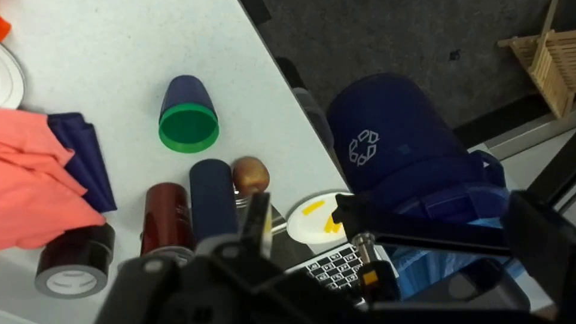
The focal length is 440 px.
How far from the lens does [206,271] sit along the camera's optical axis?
0.114 meters

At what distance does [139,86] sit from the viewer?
2.019 feet

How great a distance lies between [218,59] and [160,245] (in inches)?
11.53

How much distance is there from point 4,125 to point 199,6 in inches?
12.04

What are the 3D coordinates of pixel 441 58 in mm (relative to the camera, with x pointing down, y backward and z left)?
(-408, -1699, -601)

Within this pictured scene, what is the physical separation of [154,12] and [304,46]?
106.6 centimetres

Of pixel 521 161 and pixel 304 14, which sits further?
pixel 521 161

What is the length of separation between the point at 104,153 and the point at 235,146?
20.1 centimetres

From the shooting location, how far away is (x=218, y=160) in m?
0.746

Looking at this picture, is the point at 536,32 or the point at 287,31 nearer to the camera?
the point at 287,31

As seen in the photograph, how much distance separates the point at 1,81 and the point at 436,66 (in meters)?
1.530

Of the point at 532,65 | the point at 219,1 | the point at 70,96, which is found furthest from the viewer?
the point at 532,65

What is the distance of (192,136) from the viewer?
580 millimetres

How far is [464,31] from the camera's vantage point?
64.21 inches

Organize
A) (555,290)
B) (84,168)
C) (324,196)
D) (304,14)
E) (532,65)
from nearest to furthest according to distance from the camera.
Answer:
(555,290)
(84,168)
(324,196)
(304,14)
(532,65)

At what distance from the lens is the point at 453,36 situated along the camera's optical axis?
5.361 ft

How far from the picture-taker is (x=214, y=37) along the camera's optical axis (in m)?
0.581

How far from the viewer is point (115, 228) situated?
82.5 centimetres

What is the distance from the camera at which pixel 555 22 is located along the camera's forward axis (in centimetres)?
168.0

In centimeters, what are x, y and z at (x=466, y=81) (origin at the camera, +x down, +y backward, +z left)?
(-33.9, -180.4, -74.6)

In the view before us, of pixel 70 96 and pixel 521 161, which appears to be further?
pixel 521 161

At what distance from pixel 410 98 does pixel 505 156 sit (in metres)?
0.575

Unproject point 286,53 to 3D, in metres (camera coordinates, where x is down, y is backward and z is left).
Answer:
(-0.389, -1.564, 0.006)
